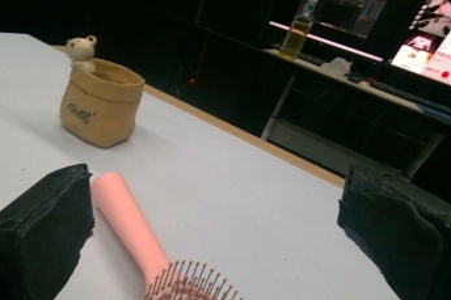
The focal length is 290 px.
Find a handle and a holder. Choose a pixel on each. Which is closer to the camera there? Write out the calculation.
Handle: at (126, 222), depth ≈ 20.0 cm
Holder: at (100, 104), depth ≈ 29.0 cm
Depths: 20.0 < 29.0
Answer: handle
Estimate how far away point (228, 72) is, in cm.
171.1
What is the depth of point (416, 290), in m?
0.06
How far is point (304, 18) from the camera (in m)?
1.16
